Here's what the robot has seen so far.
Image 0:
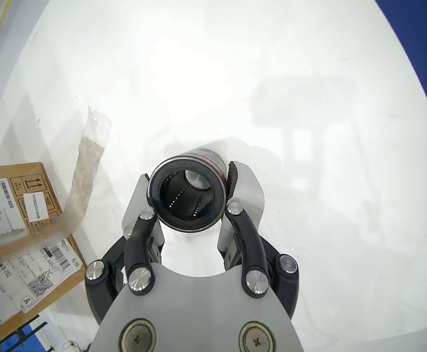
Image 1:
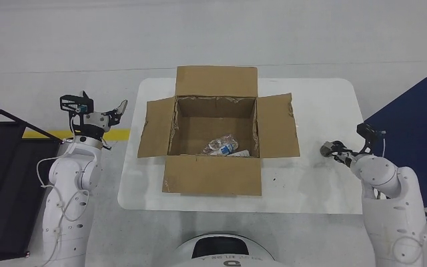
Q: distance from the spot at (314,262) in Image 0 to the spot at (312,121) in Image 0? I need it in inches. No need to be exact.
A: The spot at (312,121) in Image 0 lies at a distance from the spot at (314,262) in Image 0 of about 5 inches.
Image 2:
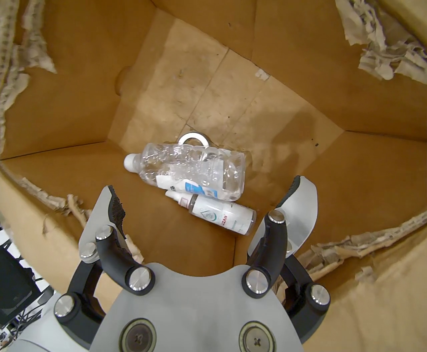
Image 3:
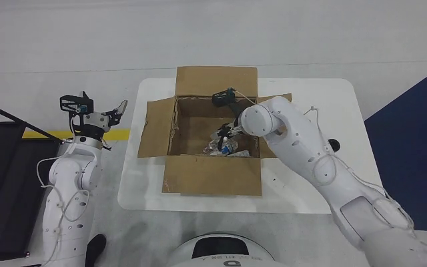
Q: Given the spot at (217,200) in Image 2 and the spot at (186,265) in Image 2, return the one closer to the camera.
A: Out of the spot at (217,200) in Image 2 and the spot at (186,265) in Image 2, closest to the camera is the spot at (186,265) in Image 2.
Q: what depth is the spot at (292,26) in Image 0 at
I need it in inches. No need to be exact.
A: The spot at (292,26) in Image 0 has a depth from the camera of 5 inches.
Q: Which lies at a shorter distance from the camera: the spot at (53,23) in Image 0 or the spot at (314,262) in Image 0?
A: Of the spot at (53,23) in Image 0 and the spot at (314,262) in Image 0, the shallower in depth is the spot at (314,262) in Image 0.
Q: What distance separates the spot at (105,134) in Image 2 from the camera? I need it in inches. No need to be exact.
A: Relative to the camera, the spot at (105,134) in Image 2 sits at a depth of 11 inches.
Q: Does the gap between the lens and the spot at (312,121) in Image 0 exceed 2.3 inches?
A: yes
